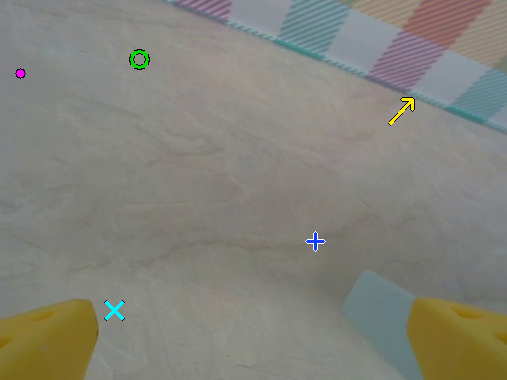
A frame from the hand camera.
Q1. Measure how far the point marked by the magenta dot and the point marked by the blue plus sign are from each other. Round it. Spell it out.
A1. Thirty-seven centimetres

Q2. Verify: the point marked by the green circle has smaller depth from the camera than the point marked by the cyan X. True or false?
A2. False

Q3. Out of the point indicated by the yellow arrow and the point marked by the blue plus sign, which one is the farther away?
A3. The point indicated by the yellow arrow

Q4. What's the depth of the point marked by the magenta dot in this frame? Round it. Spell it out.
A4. Thirty-four centimetres

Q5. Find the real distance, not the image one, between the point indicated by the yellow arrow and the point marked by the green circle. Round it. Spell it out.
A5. Forty-five centimetres

